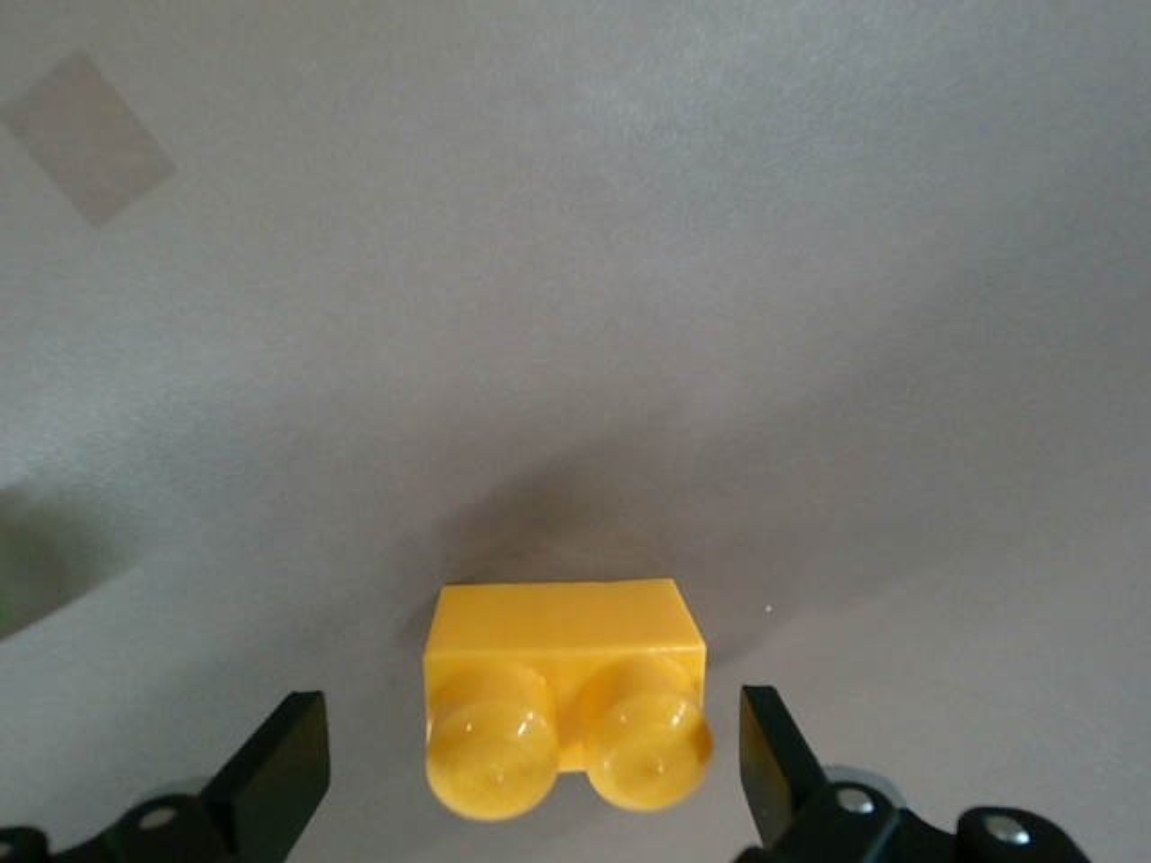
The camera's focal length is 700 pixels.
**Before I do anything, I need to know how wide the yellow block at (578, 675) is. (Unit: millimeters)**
Just about 60 mm.

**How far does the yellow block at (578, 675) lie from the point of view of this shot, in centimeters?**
Close to 15.3 cm.

